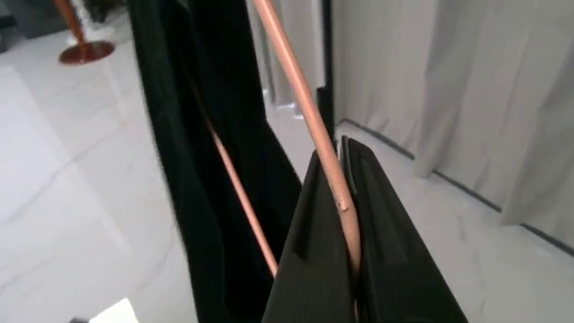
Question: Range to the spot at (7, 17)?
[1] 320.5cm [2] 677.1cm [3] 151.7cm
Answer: 1

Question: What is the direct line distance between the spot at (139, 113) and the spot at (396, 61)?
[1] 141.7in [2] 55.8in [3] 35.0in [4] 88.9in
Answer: 2

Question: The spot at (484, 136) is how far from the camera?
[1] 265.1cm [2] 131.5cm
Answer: 2

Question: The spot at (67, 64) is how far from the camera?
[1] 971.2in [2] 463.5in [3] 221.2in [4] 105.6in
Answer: 4

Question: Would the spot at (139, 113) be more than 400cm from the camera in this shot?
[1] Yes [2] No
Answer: 2

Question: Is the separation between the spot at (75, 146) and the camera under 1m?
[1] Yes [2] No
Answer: 2

